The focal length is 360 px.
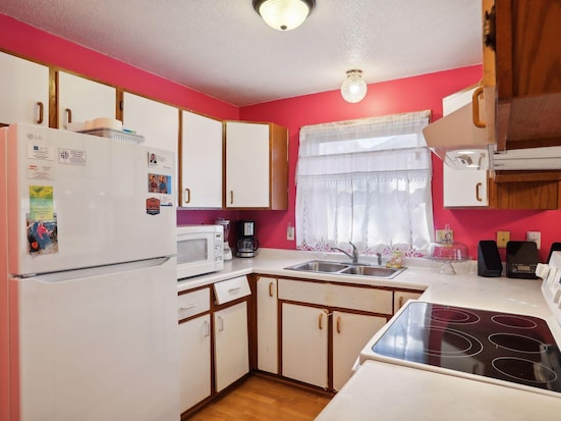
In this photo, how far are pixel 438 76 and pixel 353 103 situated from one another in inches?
25.8

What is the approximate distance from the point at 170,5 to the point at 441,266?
2.34m

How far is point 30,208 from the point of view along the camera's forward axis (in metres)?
1.31

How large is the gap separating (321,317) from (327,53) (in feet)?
5.78

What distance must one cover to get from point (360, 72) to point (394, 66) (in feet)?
0.80

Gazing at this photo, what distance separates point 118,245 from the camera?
157cm

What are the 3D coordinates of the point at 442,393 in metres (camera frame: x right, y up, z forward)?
(0.38, -0.43, 0.83)

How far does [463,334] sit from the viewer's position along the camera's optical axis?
4.02 ft

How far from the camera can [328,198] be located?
308cm

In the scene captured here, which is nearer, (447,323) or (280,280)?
(447,323)

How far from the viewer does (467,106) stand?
2.96 ft

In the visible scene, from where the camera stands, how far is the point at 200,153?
2.75 metres

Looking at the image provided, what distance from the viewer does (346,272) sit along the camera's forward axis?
2762 millimetres

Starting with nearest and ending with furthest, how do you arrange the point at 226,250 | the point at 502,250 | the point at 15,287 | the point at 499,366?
1. the point at 499,366
2. the point at 15,287
3. the point at 502,250
4. the point at 226,250

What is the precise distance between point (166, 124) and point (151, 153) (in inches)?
33.2

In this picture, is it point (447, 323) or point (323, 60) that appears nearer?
point (447, 323)

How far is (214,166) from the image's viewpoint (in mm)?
2865

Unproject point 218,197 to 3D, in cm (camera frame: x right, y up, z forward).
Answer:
(-49, 11, 291)

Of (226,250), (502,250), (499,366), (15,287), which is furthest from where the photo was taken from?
(226,250)

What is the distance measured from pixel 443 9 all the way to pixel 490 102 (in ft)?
5.50

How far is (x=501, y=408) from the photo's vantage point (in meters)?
0.77

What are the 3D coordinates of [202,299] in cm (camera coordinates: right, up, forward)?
(-50, -56, 231)
